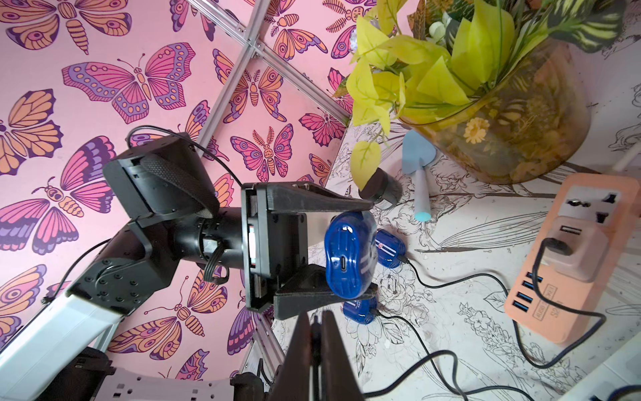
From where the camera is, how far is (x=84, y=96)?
55.8 cm

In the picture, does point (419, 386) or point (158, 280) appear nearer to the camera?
point (158, 280)

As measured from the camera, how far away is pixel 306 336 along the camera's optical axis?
79 millimetres

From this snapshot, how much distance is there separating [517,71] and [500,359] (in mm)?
280

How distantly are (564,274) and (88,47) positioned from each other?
95.6 cm

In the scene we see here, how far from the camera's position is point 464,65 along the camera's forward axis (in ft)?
0.758

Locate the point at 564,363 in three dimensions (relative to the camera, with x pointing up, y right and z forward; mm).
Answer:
(-147, 236, 213)

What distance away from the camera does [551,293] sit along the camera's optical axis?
21.7 cm

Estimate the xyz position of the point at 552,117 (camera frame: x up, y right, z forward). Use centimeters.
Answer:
(7.9, 25.4, 24.0)

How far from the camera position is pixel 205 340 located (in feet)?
2.295

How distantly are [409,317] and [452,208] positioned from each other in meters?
0.177

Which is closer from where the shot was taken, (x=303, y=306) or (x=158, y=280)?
(x=303, y=306)

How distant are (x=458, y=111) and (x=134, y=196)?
0.313 meters

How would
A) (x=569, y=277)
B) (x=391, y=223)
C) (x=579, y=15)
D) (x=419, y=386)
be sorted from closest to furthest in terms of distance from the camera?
(x=579, y=15) → (x=569, y=277) → (x=419, y=386) → (x=391, y=223)

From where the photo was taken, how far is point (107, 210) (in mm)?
583

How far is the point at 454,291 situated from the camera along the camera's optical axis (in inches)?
12.37

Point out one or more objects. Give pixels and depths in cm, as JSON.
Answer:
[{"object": "orange power strip", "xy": [541, 312], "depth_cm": 21.7}, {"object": "port", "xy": [343, 265], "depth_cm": 15.2}]

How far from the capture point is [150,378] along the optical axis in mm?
355
